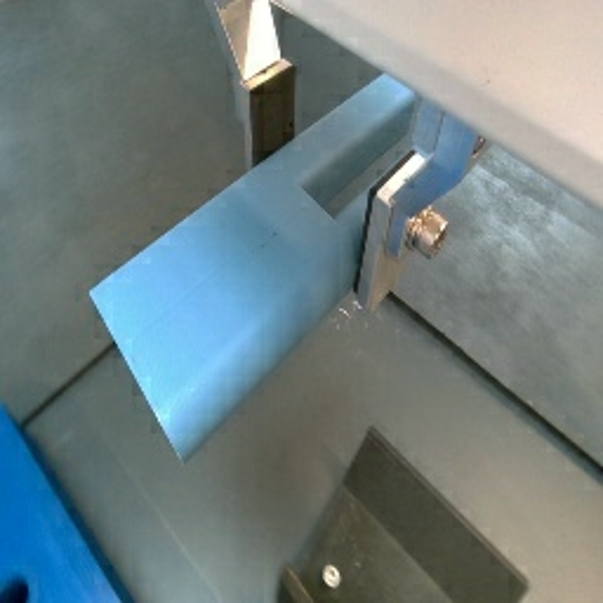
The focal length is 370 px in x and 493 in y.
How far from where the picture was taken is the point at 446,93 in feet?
0.214

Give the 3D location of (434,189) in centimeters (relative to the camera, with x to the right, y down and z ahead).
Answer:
(4.1, -2.5, 10.8)

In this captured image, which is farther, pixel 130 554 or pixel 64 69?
pixel 64 69

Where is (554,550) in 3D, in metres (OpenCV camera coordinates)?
(0.195, 0.138, 0.274)

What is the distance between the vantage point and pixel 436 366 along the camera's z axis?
1.130 feet

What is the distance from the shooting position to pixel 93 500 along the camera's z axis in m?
0.268

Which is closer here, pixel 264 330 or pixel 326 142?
pixel 264 330

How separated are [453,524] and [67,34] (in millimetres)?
406

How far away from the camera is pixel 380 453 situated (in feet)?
0.873

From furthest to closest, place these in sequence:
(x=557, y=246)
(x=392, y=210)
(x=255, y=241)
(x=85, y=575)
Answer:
(x=557, y=246), (x=85, y=575), (x=255, y=241), (x=392, y=210)

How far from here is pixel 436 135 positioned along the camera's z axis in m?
0.101

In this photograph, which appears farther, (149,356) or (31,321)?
(31,321)

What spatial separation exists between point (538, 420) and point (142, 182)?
39.1cm

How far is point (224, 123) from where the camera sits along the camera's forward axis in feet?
1.276

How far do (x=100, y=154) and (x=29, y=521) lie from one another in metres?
0.219

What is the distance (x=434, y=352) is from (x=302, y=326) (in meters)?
0.261

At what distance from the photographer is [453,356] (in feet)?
1.152

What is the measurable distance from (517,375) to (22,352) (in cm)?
41.2

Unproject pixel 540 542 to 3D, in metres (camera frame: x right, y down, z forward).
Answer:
(0.186, 0.135, 0.275)

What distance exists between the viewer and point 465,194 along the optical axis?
0.347 metres

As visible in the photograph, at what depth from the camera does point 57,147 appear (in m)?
0.297

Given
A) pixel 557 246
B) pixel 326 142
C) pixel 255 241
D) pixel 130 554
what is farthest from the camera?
pixel 557 246

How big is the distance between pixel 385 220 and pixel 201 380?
0.065 metres
